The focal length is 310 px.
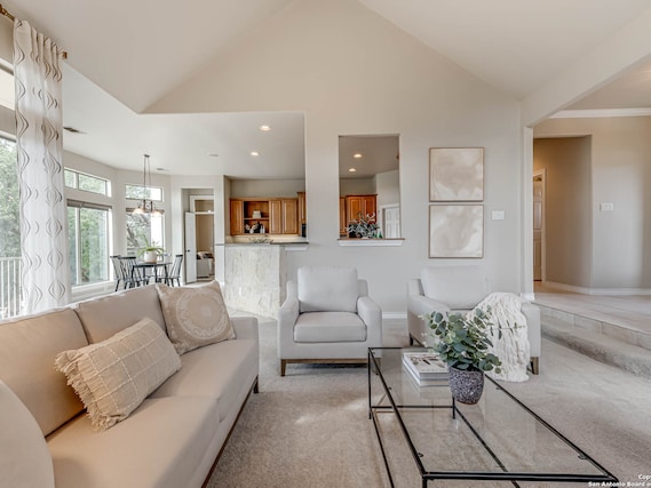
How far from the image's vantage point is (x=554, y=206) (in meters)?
5.23

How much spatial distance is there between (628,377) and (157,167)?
8152 millimetres

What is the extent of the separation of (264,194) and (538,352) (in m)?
7.19

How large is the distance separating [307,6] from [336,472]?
495 cm

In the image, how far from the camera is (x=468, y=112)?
4.30 metres

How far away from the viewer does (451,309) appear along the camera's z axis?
2933 mm

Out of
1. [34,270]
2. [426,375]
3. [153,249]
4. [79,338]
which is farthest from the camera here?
[153,249]

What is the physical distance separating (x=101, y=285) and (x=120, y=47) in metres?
5.16

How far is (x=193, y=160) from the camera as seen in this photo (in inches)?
254

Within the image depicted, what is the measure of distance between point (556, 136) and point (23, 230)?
6.39 m

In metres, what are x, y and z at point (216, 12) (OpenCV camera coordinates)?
(-1.21, -2.58, 3.45)

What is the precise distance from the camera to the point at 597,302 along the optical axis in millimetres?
3928

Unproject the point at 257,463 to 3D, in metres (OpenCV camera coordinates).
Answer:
(-0.34, 1.09, 1.54)

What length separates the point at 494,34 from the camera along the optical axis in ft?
11.3

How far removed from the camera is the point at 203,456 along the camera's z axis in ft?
3.83

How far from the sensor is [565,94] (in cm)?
352

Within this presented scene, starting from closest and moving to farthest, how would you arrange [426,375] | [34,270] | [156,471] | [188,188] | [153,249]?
[156,471] → [426,375] → [34,270] → [153,249] → [188,188]

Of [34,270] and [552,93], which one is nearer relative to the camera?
[34,270]

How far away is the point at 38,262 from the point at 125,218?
5.20 meters

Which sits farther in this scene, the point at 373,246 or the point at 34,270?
the point at 373,246

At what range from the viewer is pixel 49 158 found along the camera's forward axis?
2.64 metres

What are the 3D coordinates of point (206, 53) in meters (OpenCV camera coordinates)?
(-1.50, -2.40, 3.90)

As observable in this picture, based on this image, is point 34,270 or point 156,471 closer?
point 156,471
